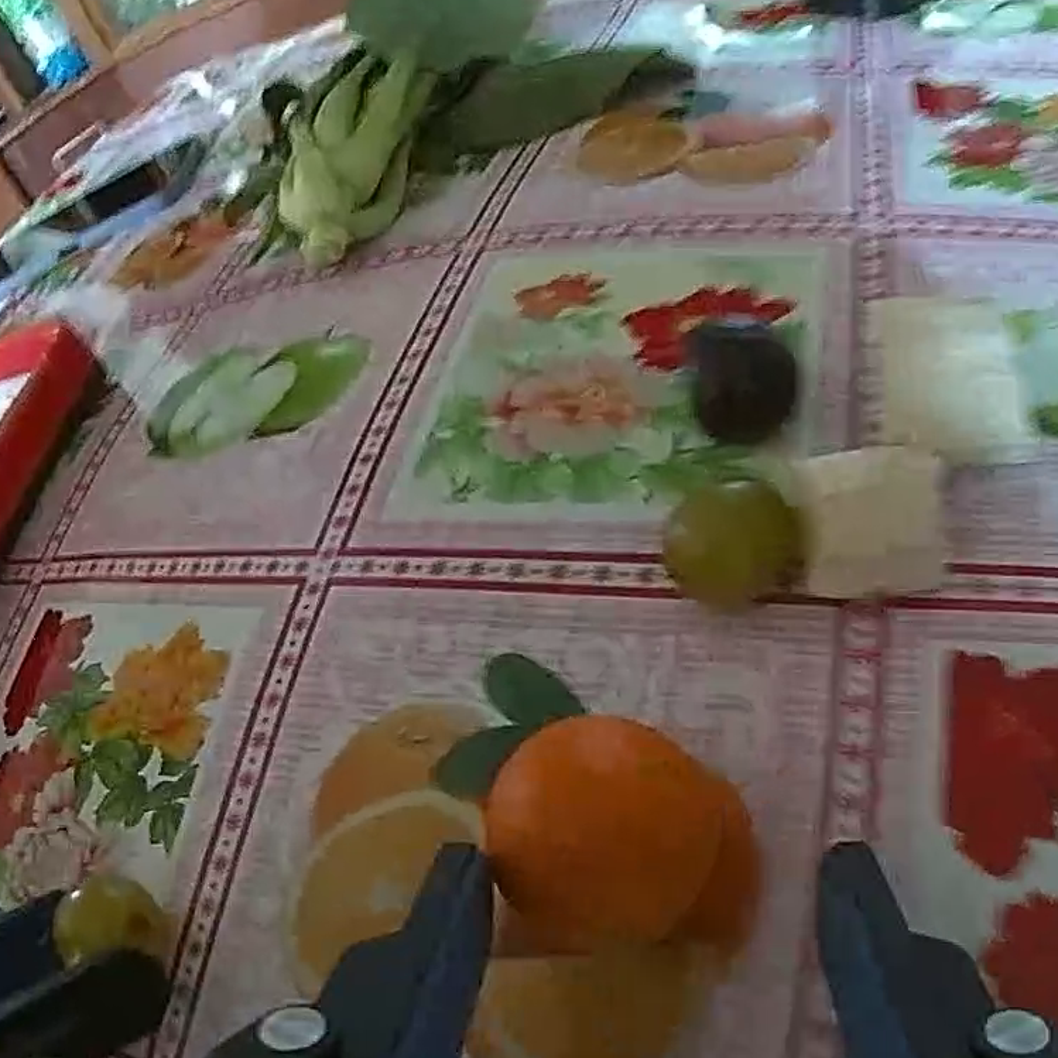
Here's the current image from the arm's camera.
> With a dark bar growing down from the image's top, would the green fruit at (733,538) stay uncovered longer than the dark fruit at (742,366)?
Yes
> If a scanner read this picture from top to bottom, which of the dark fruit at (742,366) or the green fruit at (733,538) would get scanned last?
The green fruit
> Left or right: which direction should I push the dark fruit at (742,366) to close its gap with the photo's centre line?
Left
